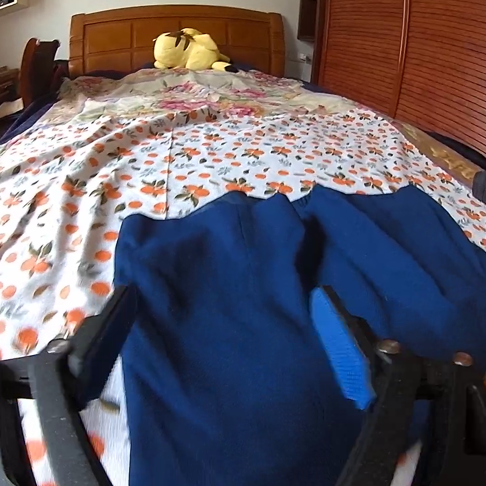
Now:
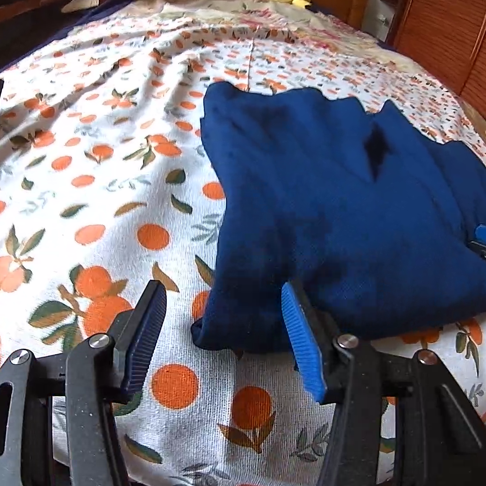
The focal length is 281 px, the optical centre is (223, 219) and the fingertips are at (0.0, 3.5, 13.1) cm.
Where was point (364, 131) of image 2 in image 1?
[295, 235]
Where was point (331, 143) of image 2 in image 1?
[259, 267]
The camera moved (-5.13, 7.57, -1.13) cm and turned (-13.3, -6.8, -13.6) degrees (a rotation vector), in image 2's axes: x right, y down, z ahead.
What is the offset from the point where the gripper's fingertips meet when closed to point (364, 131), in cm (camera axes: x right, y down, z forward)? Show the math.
In image 1: (295, 235)
Lens distortion: too large to triangulate
Depth: about 25.8 cm
Right of the camera: about 14.8 cm
Down from the camera: about -9.2 cm
Offset = (right, down, depth) - fingertips = (14.8, -9.2, 25.8) - (0.0, 3.5, 13.1) = (14.8, -12.7, 12.7) cm
If I closed now, would that point be between the fingertips? no
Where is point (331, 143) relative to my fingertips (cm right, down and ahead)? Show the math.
In image 1: (259, 267)
Lens distortion: too large to triangulate
Depth: about 24.2 cm
Right of the camera: about 10.1 cm
Down from the camera: about -7.1 cm
Offset = (right, down, depth) - fingertips = (10.1, -7.1, 24.2) - (0.0, 3.5, 13.1) = (10.1, -10.6, 11.1) cm
If I closed now, would that point be between the fingertips? no
